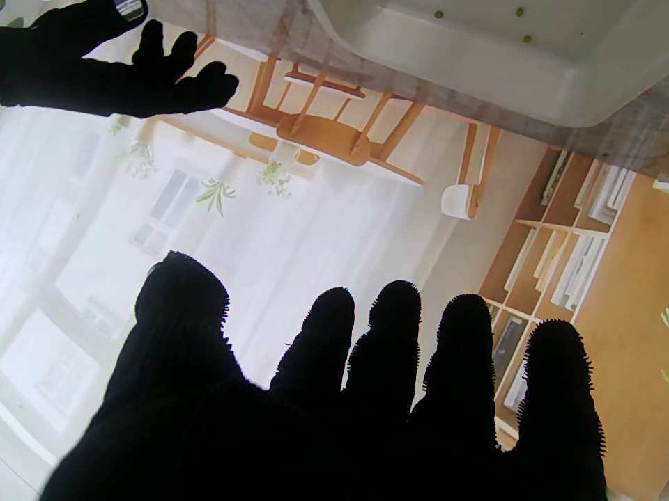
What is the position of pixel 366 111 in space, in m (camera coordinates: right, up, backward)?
(0.050, 0.214, -0.588)

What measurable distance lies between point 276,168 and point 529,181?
0.372 metres

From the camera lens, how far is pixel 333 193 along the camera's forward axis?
1.858ft

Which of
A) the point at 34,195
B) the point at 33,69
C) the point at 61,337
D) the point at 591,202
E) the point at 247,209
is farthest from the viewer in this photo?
the point at 34,195

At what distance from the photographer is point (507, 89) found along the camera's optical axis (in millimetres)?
301

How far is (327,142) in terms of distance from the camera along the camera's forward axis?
1.947 feet

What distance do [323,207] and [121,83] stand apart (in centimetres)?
30.3

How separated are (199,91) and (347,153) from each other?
27.0cm

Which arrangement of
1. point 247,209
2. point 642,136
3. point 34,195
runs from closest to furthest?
point 642,136
point 247,209
point 34,195

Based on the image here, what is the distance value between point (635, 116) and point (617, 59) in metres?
0.130

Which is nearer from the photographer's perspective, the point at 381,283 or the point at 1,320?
the point at 381,283

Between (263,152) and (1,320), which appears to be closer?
(263,152)

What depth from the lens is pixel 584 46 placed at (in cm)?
25.3

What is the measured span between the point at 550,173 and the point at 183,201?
0.568 metres

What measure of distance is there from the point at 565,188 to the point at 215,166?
0.534 meters

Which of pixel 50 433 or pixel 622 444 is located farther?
pixel 50 433

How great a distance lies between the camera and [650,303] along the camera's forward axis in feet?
1.337

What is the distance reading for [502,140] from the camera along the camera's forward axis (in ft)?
1.668

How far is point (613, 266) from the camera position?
1.404 ft

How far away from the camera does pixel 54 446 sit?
620 millimetres

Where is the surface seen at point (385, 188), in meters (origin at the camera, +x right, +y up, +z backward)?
(0.073, 0.088, -0.542)

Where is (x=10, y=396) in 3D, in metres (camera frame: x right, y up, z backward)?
(-0.546, -0.247, -0.676)

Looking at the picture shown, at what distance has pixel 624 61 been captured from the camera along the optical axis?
0.219 metres
